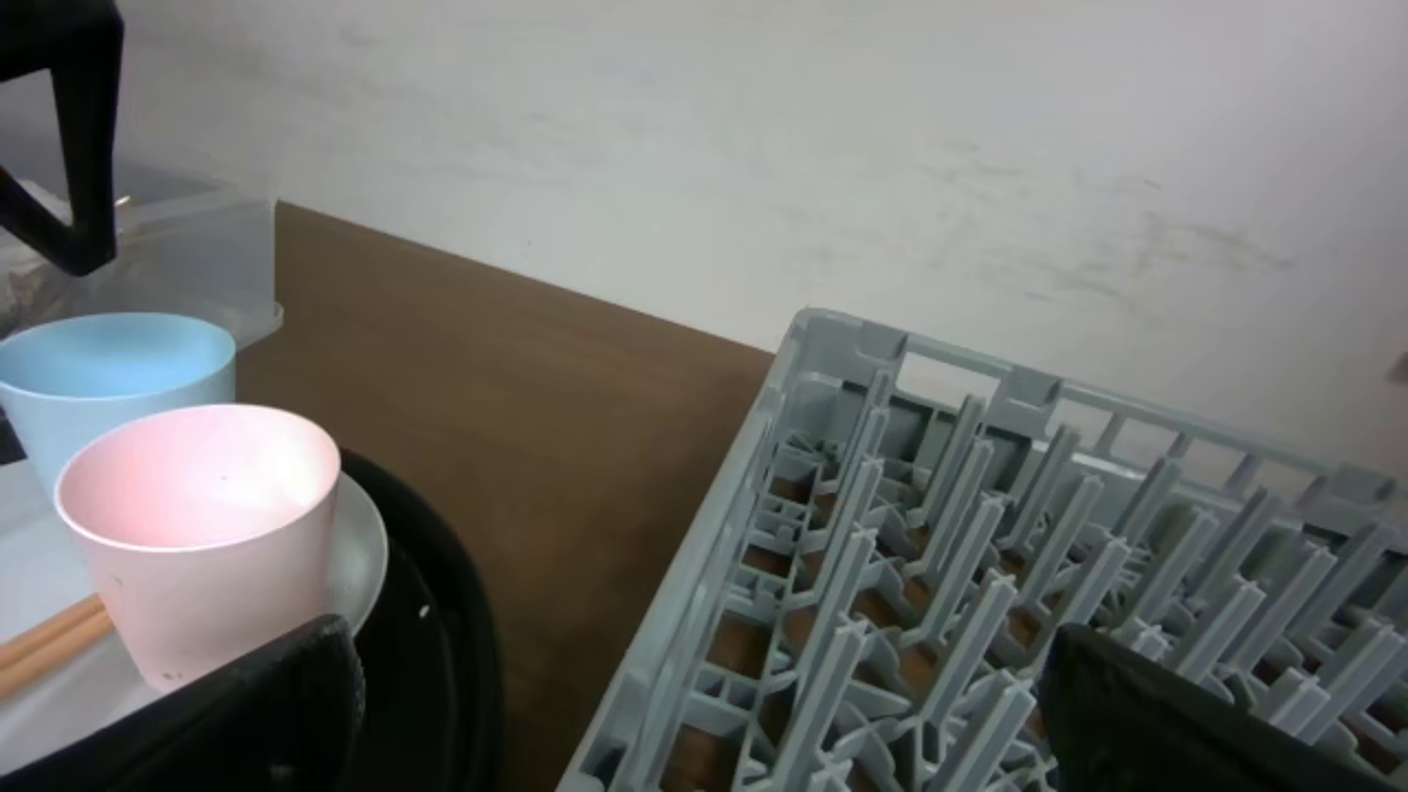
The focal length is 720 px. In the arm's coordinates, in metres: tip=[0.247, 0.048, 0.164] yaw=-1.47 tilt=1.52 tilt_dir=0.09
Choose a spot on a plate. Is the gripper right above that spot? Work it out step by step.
Plate: pixel (95, 691)
Spot straight below the gripper: below the image
Error right in the image ~ -0.181 m
Error up in the image ~ 0.101 m
Image right, in the arm's axes = (cos(yaw), sin(yaw)) = (cos(-1.47), sin(-1.47)) = (0.101, -0.995)
Image up, in the arm's axes = (-sin(yaw), cos(yaw)) = (0.995, 0.101)
Move = error right * image right + error up * image up = -0.181 * (0.101, -0.995) + 0.101 * (0.995, 0.101) = (0.082, 0.190) m
Target = tip + move = (0.247, 0.048) + (0.082, 0.190) = (0.329, 0.238) m
Distance to move = sqrt(0.082**2 + 0.190**2) = 0.207 m
Lined up (within 0.02 m)? 0.207 >= 0.02, so no
